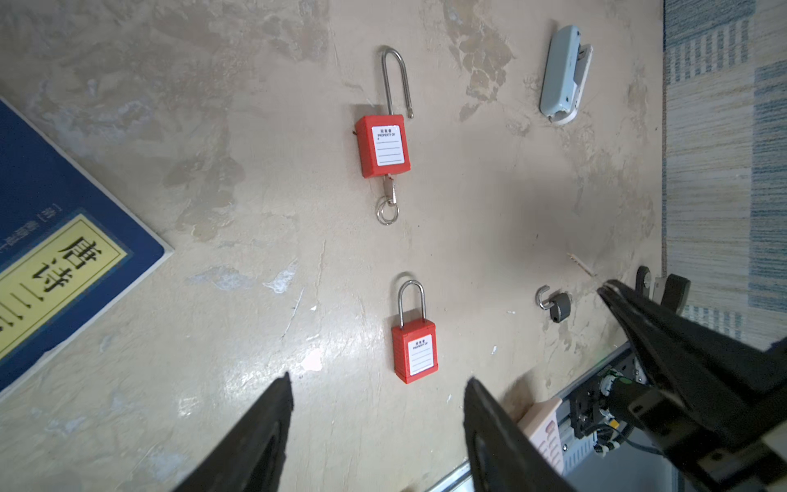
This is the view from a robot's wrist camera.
If the silver shackle near (411, 282) were pushed straight toward the small black padlock near (558, 303), which way would it move from the camera's view, left or right?
Options: right | left
right

To put a marker next to the small black padlock near (558, 303) on the side farthest from the silver shackle near (411, 282), should it go on the right or left of the small black padlock near (558, 303) in the photo?
Options: right | left
right

If a ripple spread out evenly in all directions from the camera, which object would it pass first, the small black padlock near (558, 303) or the long-shackled padlock near (378, 130)?
Options: the long-shackled padlock | the small black padlock
the long-shackled padlock

If the two objects were slid sideways until they lined up along the camera's line of sight, which would block the other from view, the small black padlock near (558, 303) or the long-shackled padlock near (378, 130)?
Options: the long-shackled padlock | the small black padlock
the long-shackled padlock

